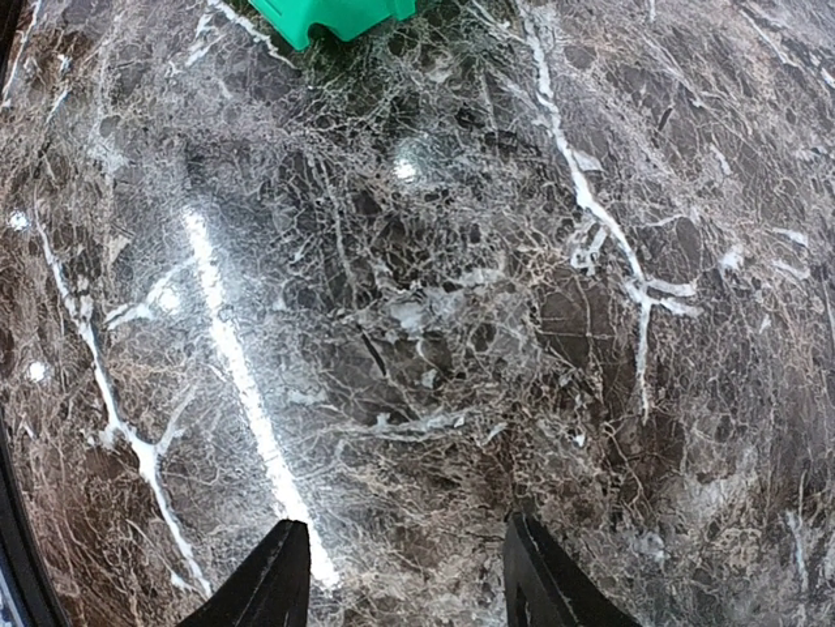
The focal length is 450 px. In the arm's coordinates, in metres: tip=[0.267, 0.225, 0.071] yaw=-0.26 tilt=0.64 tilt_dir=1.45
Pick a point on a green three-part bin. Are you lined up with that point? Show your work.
Green three-part bin: pixel (349, 18)
Where the gripper would land, going straight down: (425, 489)
Gap right in the picture ≈ -0.029 m
Gap up in the picture ≈ 0.196 m
Picture right, in the arm's axes = (cos(yaw), sin(yaw)) = (cos(-0.26), sin(-0.26)) = (0.966, -0.257)
Picture up, in the arm's axes = (-sin(yaw), cos(yaw)) = (0.257, 0.966)
Move = gap right × picture right + gap up × picture up = -0.029 × (0.966, -0.257) + 0.196 × (0.257, 0.966) = (0.022, 0.197) m
Target = tip + move = (0.267, 0.225) + (0.022, 0.197) = (0.289, 0.422) m
Distance to move = √(0.022² + 0.197²) = 0.198 m
Lined up (within 0.02 m)? 0.198 ≥ 0.02, so no
